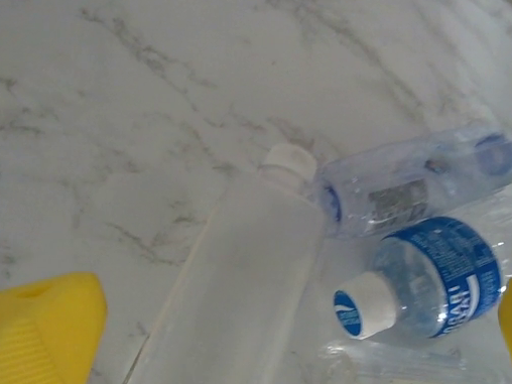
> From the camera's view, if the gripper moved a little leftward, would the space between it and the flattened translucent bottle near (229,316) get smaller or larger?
smaller
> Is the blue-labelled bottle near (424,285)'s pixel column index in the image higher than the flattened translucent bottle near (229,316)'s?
yes
